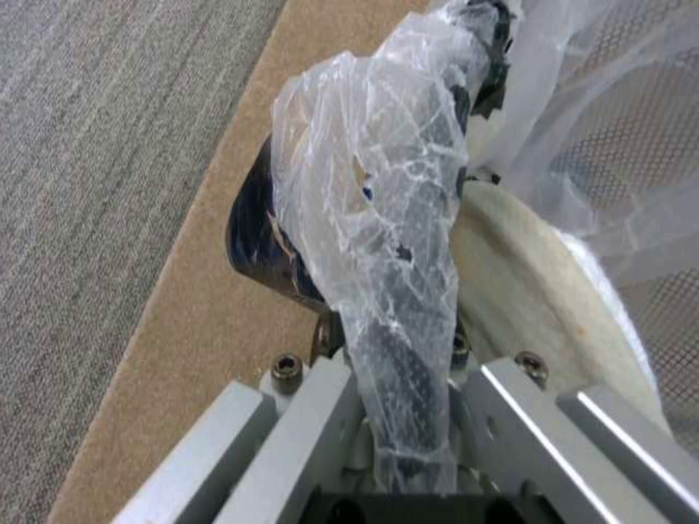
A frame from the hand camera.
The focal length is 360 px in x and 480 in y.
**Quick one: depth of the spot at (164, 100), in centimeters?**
53.1

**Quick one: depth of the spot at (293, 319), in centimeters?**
45.5

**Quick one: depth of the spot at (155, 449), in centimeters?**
38.9

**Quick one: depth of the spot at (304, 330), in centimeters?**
45.2

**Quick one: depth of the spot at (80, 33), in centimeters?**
54.7

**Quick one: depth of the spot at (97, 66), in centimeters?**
53.3

